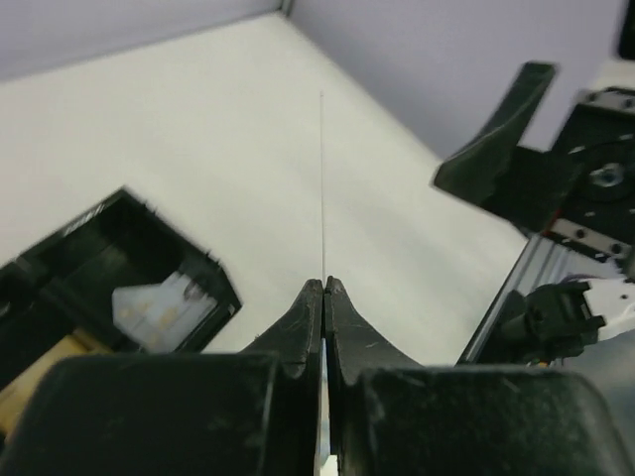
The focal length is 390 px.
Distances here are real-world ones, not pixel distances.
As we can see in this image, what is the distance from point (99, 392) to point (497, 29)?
0.788 metres

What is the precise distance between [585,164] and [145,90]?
0.598m

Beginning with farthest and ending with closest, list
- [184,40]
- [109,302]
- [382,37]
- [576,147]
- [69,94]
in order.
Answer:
[382,37]
[184,40]
[69,94]
[109,302]
[576,147]

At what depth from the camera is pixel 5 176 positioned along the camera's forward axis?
45.7 cm

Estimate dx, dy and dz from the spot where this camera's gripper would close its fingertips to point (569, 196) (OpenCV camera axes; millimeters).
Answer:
(150, -45, 86)

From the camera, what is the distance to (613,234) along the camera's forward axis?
0.718ft

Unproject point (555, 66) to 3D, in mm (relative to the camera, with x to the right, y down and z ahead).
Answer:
(144, -107, 238)

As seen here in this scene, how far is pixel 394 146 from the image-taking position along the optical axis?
2.441ft

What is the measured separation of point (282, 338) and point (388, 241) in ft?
1.772

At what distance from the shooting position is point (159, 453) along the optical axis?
0.029m

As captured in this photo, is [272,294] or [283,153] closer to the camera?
[272,294]

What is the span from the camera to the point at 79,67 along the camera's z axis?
57.6 cm

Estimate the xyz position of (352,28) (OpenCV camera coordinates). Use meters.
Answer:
(0.063, -0.440, 0.804)

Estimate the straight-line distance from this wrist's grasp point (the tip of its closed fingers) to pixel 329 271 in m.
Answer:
0.411

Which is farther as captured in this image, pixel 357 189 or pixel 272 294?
pixel 357 189

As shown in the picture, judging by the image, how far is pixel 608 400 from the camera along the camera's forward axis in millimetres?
603

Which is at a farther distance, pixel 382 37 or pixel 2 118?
pixel 382 37

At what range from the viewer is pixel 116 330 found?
0.344 metres

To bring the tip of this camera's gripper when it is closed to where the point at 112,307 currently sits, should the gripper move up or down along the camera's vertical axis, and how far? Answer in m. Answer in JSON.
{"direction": "down", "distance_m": 0.056}

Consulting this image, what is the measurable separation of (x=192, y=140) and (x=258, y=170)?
0.350ft

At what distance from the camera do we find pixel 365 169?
2.238 ft

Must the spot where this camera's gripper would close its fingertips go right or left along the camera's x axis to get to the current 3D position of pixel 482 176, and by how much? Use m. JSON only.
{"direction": "right", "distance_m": 0.095}

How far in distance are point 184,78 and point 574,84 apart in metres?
0.644

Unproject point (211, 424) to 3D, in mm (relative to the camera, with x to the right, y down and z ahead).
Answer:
(-9, 15, 30)

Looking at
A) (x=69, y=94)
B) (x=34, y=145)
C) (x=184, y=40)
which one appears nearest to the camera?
(x=34, y=145)

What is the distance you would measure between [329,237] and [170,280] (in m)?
0.233

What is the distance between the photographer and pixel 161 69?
63.3 centimetres
